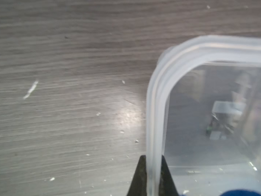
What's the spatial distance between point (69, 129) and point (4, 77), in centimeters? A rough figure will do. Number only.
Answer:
7
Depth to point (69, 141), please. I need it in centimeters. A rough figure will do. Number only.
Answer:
15
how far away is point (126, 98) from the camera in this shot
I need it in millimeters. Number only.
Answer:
123
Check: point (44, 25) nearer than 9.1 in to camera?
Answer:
yes
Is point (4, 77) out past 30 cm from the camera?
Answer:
no
